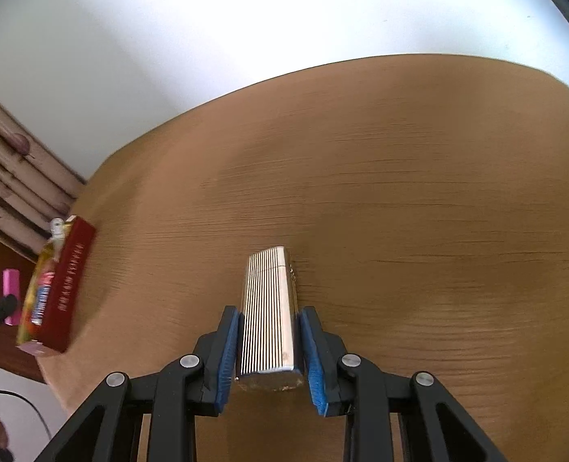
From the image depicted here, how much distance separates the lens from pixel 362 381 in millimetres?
65

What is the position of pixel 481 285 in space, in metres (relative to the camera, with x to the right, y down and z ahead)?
(0.108, 0.028, 0.103)

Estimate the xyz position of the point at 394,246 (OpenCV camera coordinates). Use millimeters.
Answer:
(65, 8, 138)

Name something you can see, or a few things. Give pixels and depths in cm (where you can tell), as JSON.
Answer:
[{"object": "ribbed silver lighter", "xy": [268, 311], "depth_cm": 11.2}, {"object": "round brown table", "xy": [412, 201], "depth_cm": 14.8}, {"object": "box", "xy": [63, 295], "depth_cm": 24.3}, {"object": "dark cable", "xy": [17, 395]}]

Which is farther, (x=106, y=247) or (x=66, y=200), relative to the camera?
(x=66, y=200)

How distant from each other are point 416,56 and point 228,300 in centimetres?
40.4

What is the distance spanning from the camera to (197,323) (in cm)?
16.3

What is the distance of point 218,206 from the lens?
8.88 inches

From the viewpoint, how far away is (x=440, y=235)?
0.420 feet

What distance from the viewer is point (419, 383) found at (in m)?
0.061

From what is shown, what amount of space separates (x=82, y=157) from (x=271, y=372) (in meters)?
1.014

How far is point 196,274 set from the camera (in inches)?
7.47

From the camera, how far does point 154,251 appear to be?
0.231m

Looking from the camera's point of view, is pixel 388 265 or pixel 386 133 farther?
pixel 386 133

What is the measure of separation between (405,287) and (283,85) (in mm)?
348

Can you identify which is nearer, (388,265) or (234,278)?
(388,265)

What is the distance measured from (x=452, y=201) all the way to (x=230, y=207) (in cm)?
17.8

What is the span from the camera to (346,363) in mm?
75
